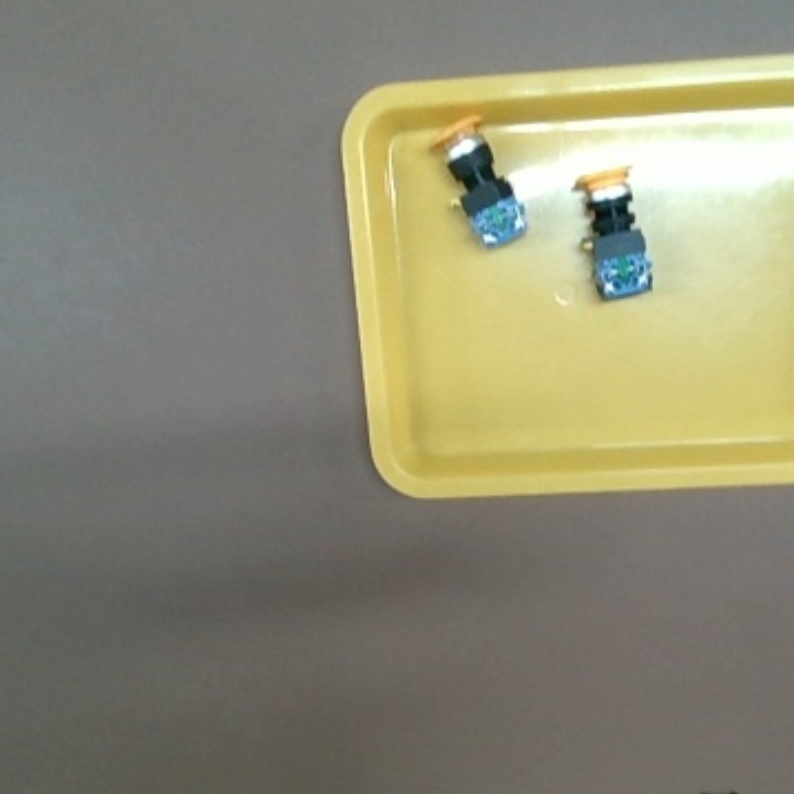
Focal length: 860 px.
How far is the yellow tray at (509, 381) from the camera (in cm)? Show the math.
Actual size ≈ 26.1 cm
Opposite edges: (609, 70), (637, 487)
Apparent size = √((637 - 609)² + (487 - 70)²) = 418 px
Distance = focal length · actual size / apparent size = 860 · 26.1 / 418 = 53.7 cm
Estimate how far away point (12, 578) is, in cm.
65.3
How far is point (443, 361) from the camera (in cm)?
59.0
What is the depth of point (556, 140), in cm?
54.9
